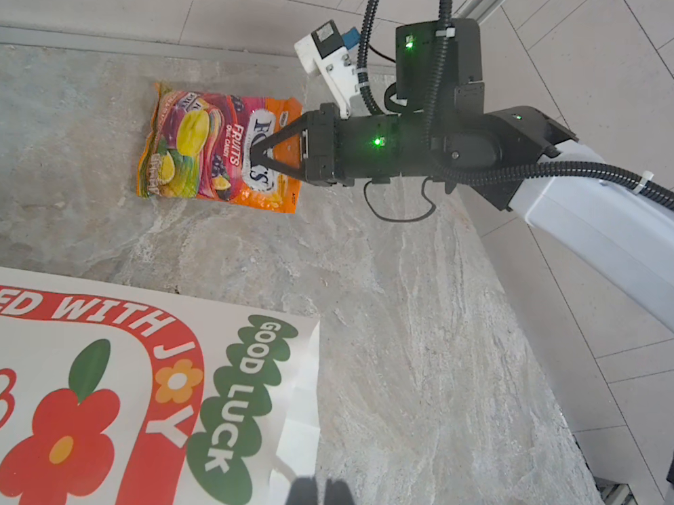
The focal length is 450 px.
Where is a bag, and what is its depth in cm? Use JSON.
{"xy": [196, 163], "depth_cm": 47.5}
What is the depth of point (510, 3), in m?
0.721
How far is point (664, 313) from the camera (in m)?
0.332
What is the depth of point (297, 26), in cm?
64.9
